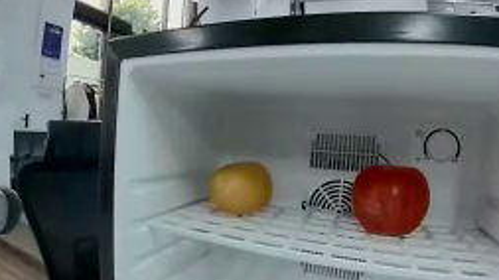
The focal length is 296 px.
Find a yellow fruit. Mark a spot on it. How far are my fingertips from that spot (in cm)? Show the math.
Where the fingertips would meet: pixel (195, 276), depth ≈ 10.7 cm
Yellow fruit: pixel (241, 188), depth ≈ 31.2 cm
Ahead = object depth − fingertip depth = 31.2 − 10.7 = 20.5 cm
Right of the fingertips ≈ 3.6 cm
Down from the fingertips ≈ 0.2 cm
Distance = √(ahead² + right² + down²) = √(20.5² + 3.6² + 0.2²) = 20.8 cm
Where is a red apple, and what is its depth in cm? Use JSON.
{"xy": [389, 199], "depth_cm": 24.9}
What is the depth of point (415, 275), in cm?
18.6
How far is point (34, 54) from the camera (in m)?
3.12
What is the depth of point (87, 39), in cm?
395.1
